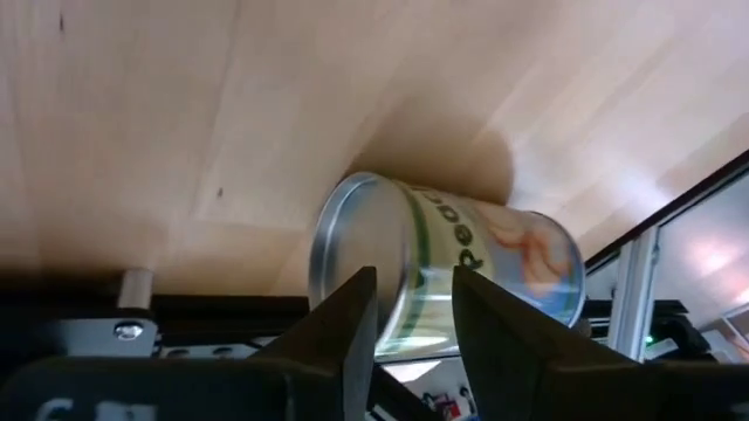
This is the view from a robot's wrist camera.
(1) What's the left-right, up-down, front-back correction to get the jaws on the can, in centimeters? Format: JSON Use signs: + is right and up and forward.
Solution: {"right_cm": -0.2, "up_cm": 1.0, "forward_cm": 1.6}
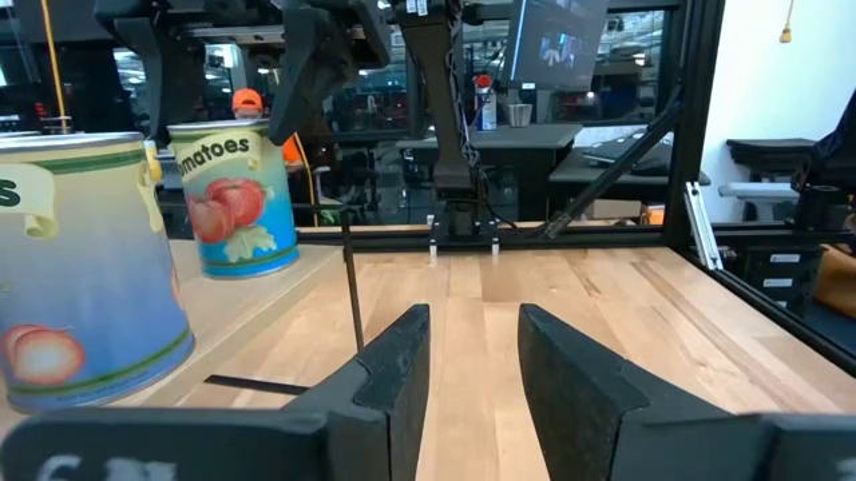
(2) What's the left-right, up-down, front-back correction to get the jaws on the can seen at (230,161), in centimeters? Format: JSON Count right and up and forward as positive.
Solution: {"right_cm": -13.2, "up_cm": 1.4, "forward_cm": 16.5}
